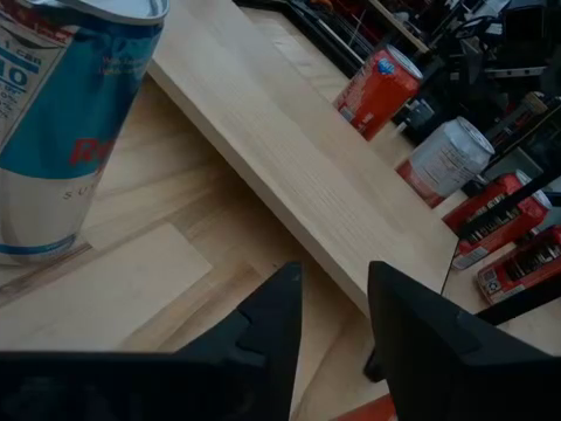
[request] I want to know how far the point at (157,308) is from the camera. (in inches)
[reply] 8.0
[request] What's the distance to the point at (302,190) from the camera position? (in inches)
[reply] 10.9
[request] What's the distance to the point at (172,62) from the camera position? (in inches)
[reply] 11.3
